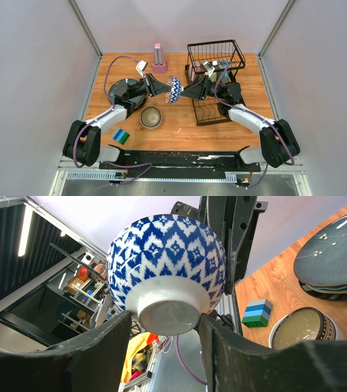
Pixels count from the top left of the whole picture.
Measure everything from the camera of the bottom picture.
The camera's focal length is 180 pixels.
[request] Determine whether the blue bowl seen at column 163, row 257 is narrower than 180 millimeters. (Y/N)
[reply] Y
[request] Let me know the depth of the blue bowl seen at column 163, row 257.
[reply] around 4.7 inches
